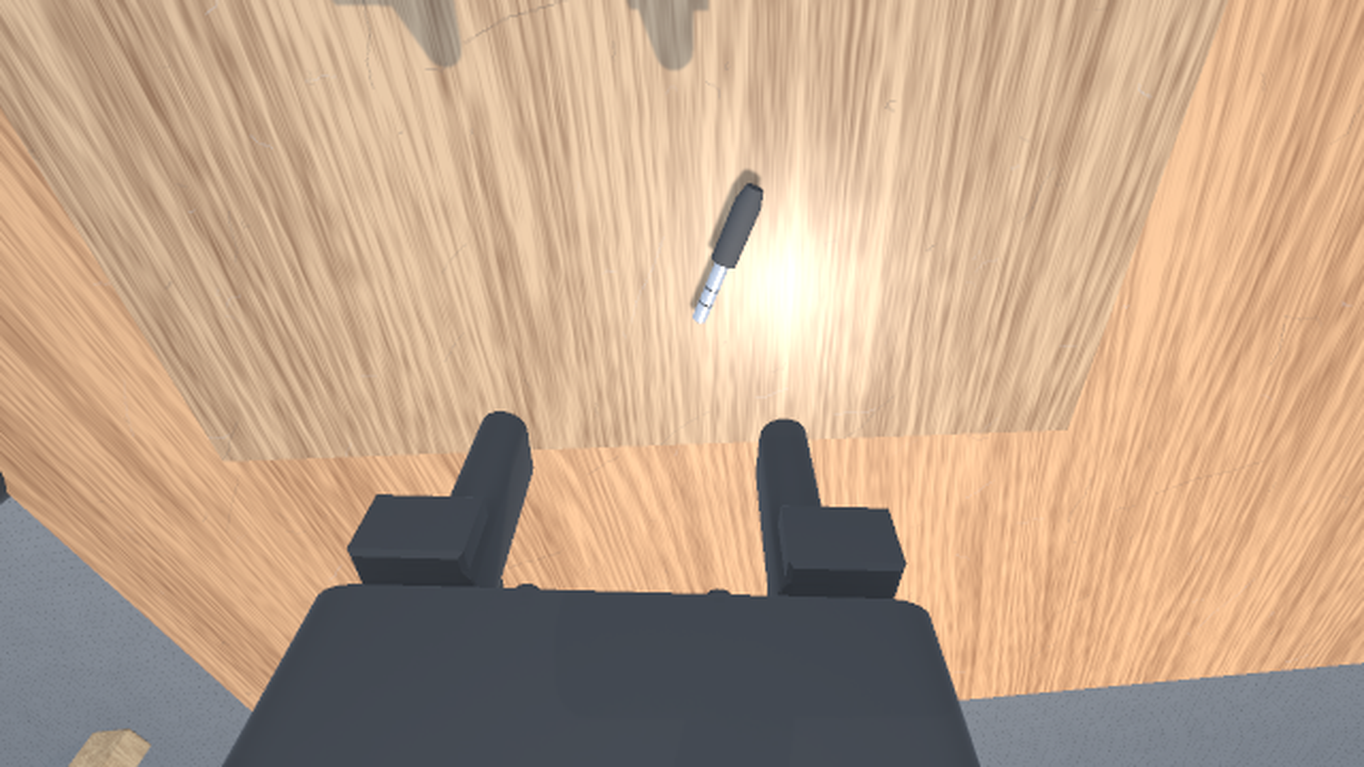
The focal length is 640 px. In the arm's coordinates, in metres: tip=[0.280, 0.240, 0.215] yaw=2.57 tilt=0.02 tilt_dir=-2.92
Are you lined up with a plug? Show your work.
Plug: at (729, 246)
Where the gripper would land: (661, 243)
Error right in the image: about 0.028 m
Error up in the image: about 0.004 m
Image right, in the arm's axes = (cos(yaw), sin(yaw)) = (cos(2.57), sin(2.57)) = (-0.841, 0.541)
Image up, in the arm's axes = (-sin(yaw), cos(yaw)) = (-0.541, -0.841)
Move = error right * image right + error up * image up = 0.028 * (-0.841, 0.541) + 0.004 * (-0.541, -0.841) = (-0.026, 0.012) m
New position = tip + move = (0.280, 0.240) + (-0.026, 0.012) = (0.254, 0.252) m
Length of the move = sqrt((-0.026)^2 + 0.012^2) = 0.029 m
Lined up (within 0.02 m)? 0.029 >= 0.02, so no
